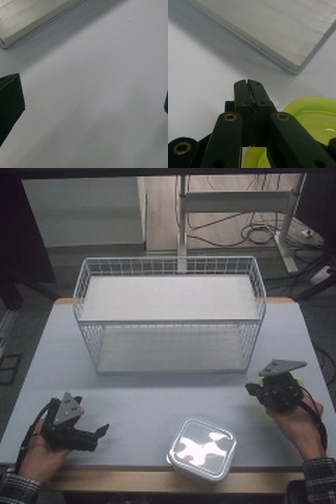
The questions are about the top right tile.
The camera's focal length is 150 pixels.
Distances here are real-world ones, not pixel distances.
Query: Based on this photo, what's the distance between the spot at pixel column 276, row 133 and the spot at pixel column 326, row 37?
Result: around 195 millimetres
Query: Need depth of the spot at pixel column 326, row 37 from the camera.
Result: around 217 millimetres
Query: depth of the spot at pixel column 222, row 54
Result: around 192 millimetres
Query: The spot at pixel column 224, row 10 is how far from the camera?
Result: around 208 millimetres
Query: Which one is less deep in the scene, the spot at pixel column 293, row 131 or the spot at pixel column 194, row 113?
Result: the spot at pixel column 293, row 131
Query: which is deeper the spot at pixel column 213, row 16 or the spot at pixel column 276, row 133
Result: the spot at pixel column 213, row 16
